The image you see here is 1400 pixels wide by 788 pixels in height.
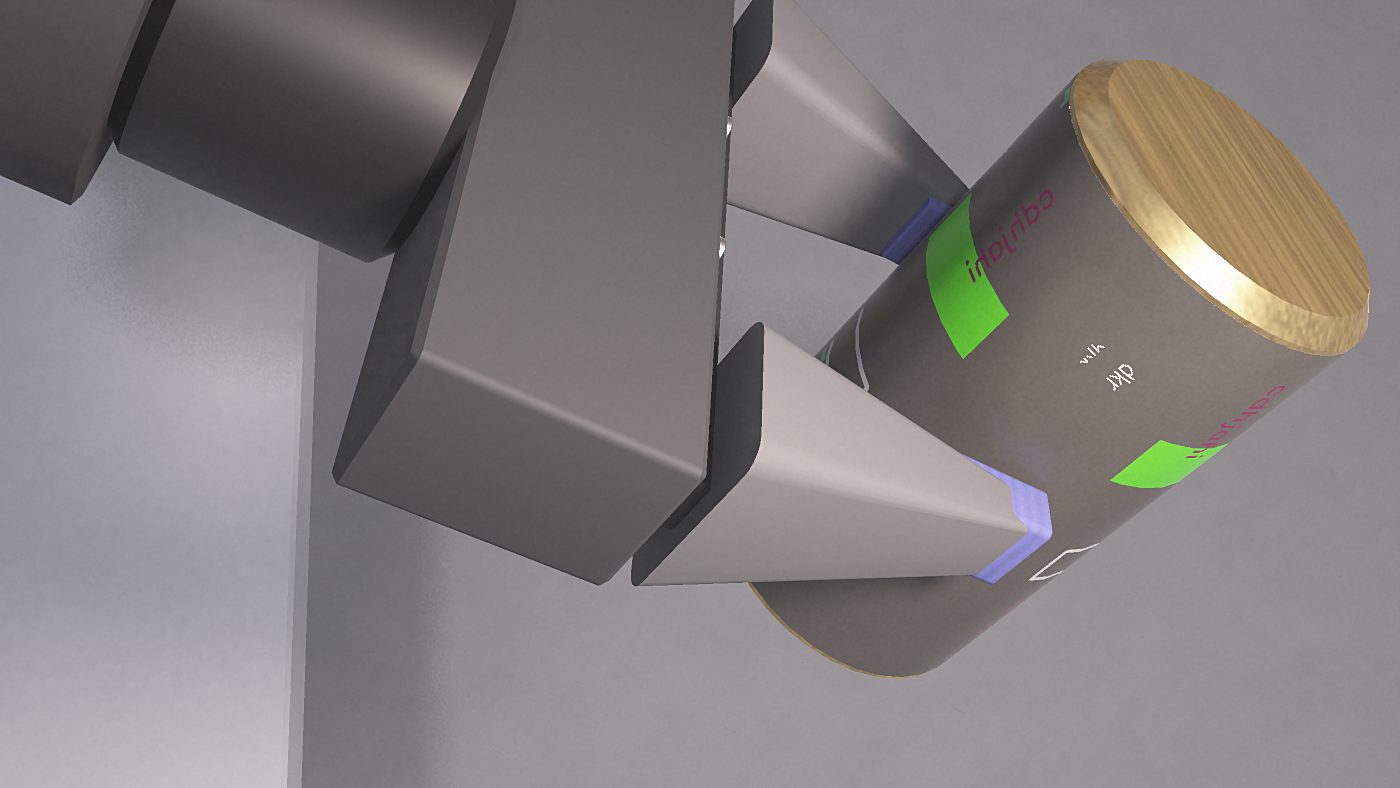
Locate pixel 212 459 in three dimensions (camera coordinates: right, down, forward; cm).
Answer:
(-20.6, 2.8, 64.2)

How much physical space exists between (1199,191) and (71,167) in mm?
175

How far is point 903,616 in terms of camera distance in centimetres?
29.8

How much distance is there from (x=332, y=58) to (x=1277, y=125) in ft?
5.071

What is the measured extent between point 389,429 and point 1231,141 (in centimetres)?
15.7

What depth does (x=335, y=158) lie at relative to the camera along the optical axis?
0.230 metres

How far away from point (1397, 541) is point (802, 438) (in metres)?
1.294

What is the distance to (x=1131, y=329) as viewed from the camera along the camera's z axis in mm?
245

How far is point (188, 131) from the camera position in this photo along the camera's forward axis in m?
0.228

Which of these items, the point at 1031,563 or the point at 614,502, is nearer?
the point at 614,502

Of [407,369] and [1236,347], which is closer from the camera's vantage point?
[407,369]

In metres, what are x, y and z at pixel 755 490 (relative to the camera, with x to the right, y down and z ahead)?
(0.008, 0.014, 0.223)

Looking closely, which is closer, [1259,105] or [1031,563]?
[1031,563]

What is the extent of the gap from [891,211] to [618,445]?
0.123 m

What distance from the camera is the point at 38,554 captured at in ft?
2.030

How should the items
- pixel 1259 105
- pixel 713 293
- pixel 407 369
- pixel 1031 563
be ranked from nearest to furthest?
1. pixel 407 369
2. pixel 713 293
3. pixel 1031 563
4. pixel 1259 105

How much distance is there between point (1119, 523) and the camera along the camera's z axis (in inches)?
11.20

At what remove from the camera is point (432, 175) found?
23.4 cm

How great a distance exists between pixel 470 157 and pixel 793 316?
124.5 centimetres

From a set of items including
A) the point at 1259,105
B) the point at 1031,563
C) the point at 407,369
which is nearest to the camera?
the point at 407,369

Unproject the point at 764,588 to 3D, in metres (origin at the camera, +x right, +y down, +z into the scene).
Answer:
(0.013, 0.039, 0.308)

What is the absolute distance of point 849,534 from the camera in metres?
0.243

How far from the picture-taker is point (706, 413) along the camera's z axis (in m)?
0.222
